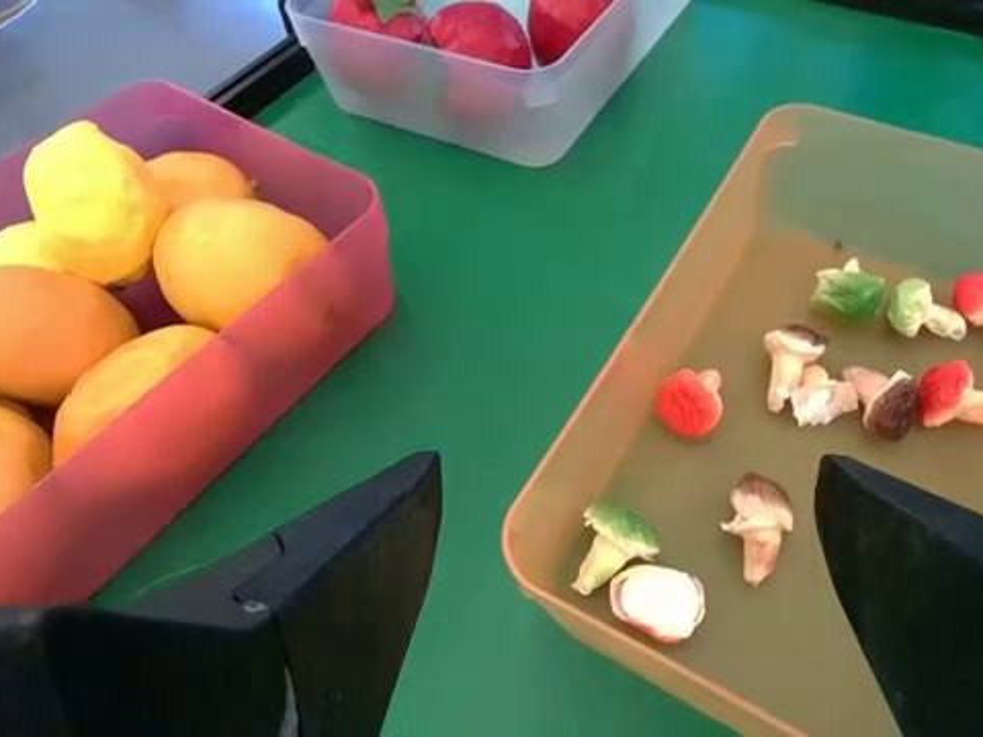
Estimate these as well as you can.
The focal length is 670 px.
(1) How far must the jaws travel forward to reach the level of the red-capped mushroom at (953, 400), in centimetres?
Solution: 15.2 centimetres
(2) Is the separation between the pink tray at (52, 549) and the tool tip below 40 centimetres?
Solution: Yes
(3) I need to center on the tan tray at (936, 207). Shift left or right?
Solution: Right
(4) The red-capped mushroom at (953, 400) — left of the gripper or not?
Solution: No
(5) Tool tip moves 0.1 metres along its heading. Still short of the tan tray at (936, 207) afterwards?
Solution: Yes
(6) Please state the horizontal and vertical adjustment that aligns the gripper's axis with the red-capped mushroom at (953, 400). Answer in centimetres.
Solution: Right: 15.2 centimetres, then down: 4.6 centimetres
